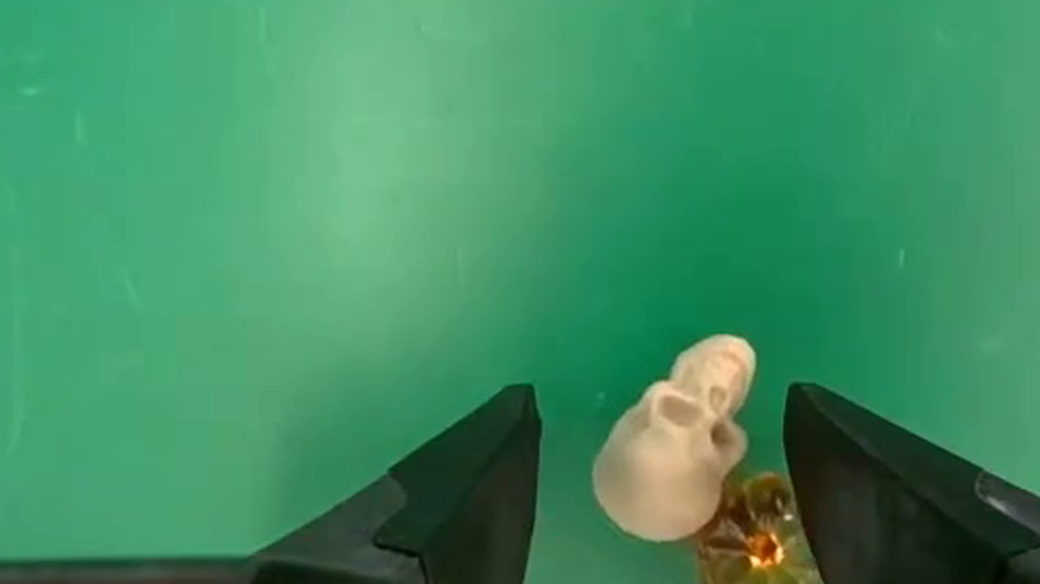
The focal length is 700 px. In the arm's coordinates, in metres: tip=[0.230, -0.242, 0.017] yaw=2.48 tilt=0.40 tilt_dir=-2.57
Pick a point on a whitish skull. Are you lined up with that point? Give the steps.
Whitish skull: at (669, 457)
Going straight down, the gripper lands at: (662, 418)
Error right in the picture ≈ 0.001 m
Error up in the picture ≈ -0.006 m
Picture right, in the arm's axes = (cos(yaw), sin(yaw)) = (cos(2.48), sin(2.48)) = (-0.789, 0.614)
Picture up, in the arm's axes = (-sin(yaw), cos(yaw)) = (-0.614, -0.789)
Move = error right · picture right + error up · picture up = 0.001 · (-0.789, 0.614) + (-0.006) · (-0.614, -0.789) = (0.003, 0.005) m
Target = tip + move = (0.230, -0.242) + (0.003, 0.005) = (0.233, -0.237) m
Distance to move = √(0.003² + 0.005²) = 0.006 m
Lined up (within 0.02 m)? 0.006 < 0.02, so yes
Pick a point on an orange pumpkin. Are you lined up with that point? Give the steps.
Orange pumpkin: at (758, 554)
Going straight down, the gripper lands at: (662, 418)
Error right in the picture ≈ 0.018 m
Error up in the picture ≈ -0.024 m
Picture right, in the arm's axes = (cos(yaw), sin(yaw)) = (cos(2.48), sin(2.48)) = (-0.789, 0.614)
Picture up, in the arm's axes = (-sin(yaw), cos(yaw)) = (-0.614, -0.789)
Move = error right · picture right + error up · picture up = 0.018 · (-0.789, 0.614) + (-0.024) · (-0.614, -0.789) = (0.001, 0.030) m
Target = tip + move = (0.230, -0.242) + (0.001, 0.030) = (0.231, -0.212) m
Distance to move = √(0.001² + 0.030²) = 0.030 m
Lined up (within 0.02 m)? 0.030 ≥ 0.02, so no
